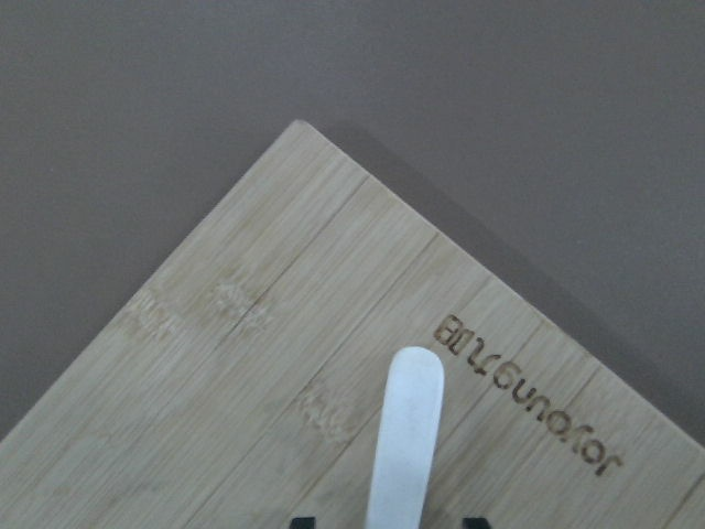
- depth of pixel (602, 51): 20 centimetres
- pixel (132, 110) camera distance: 20 centimetres
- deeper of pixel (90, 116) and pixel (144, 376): Pixel (90, 116)
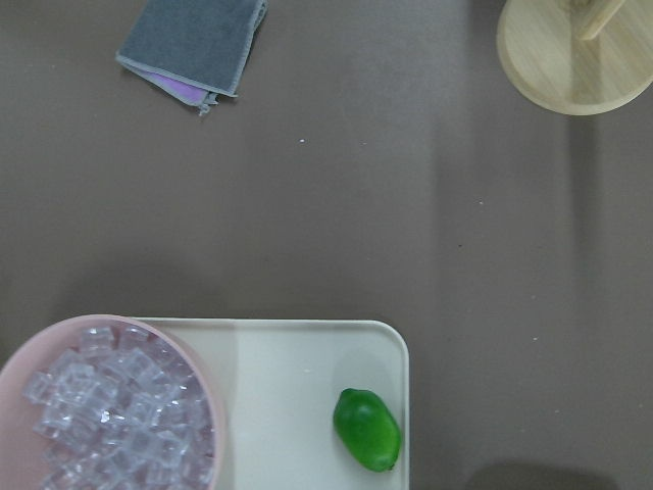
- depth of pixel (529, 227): 43 centimetres
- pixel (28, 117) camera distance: 51 centimetres
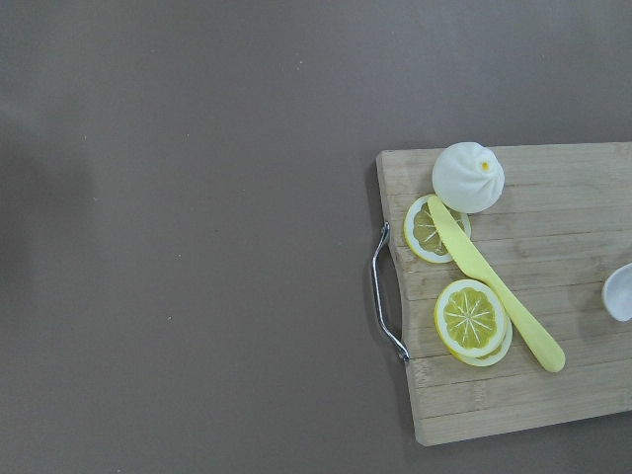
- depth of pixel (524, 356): 37 centimetres
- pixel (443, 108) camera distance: 43 centimetres
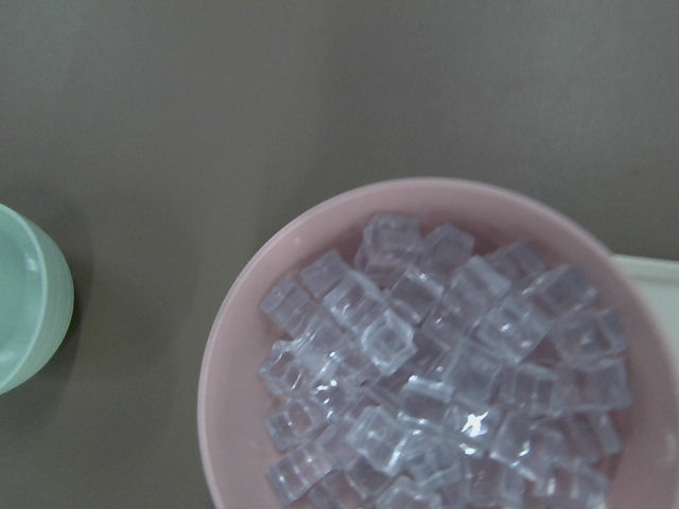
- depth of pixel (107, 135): 37 centimetres
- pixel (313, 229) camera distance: 24 centimetres
